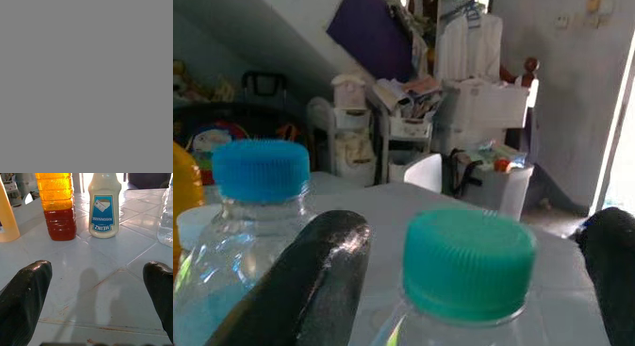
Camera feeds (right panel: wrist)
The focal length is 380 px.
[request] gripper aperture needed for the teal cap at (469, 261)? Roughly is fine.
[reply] 3 cm
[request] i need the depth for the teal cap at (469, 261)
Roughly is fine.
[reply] 8 cm
